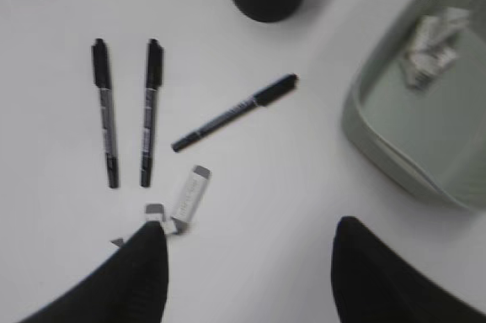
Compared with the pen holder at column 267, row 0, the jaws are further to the left in the image.
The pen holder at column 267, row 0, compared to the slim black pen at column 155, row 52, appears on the right side in the image.
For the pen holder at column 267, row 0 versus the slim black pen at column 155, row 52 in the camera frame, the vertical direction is up.
